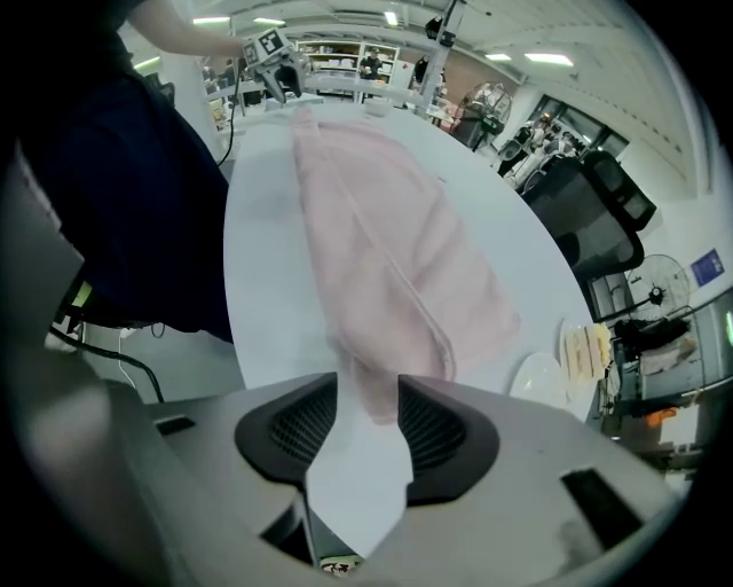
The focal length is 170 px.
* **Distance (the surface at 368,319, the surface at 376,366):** 4.4 cm
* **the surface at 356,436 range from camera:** 12.2 cm
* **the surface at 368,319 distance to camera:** 16.2 cm
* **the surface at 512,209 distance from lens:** 32.4 cm
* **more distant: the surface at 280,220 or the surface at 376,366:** The surface at 280,220
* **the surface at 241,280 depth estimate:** 16.3 cm
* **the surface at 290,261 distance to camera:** 18.0 cm
